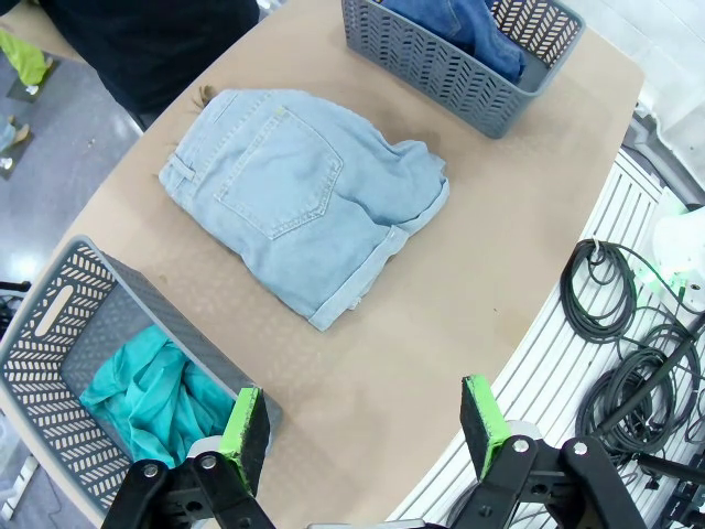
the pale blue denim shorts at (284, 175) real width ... 8.2 in.
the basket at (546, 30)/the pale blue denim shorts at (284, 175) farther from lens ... The basket.
